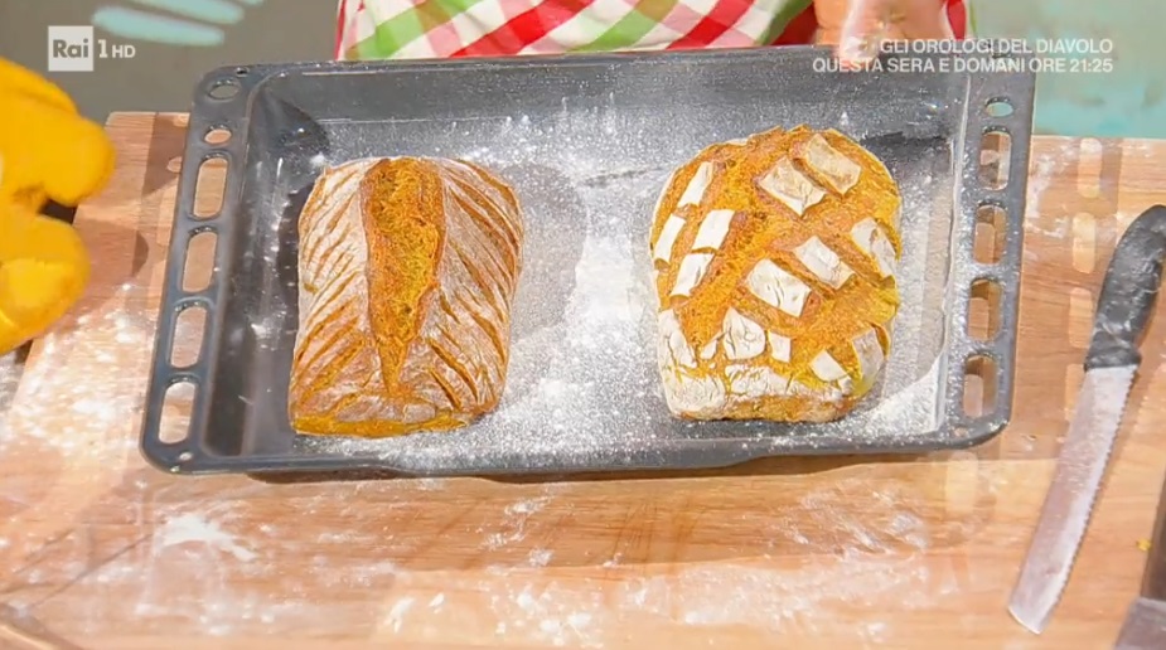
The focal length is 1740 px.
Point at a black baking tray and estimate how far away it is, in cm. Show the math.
Pixel: (589, 248)
Edges: (167, 273), (1017, 223)
Size in pixels = sqrt((1017 - 167)^2 + (273 - 223)^2) = 851 px
Actual size: about 46.9 cm
Distance from the camera = focal length * actual size / size in pixels = 1740 * 46.9 / 851 = 95.9 cm
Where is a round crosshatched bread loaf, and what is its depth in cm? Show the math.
Pixel: (774, 277)
Edges: (744, 418), (809, 129)
Size in pixels = sqrt((809 - 744)^2 + (418 - 129)^2) = 296 px
Actual size: about 15.5 cm
Distance from the camera = focal length * actual size / size in pixels = 1740 * 15.5 / 296 = 91.1 cm
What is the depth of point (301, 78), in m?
0.972
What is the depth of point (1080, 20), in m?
1.348
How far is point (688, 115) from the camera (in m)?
0.986
